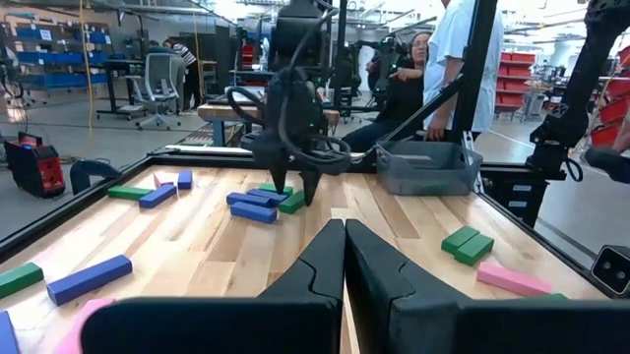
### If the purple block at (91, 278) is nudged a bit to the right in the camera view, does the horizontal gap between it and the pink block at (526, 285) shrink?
Yes

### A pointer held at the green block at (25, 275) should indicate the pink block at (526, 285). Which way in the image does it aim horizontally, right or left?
Right

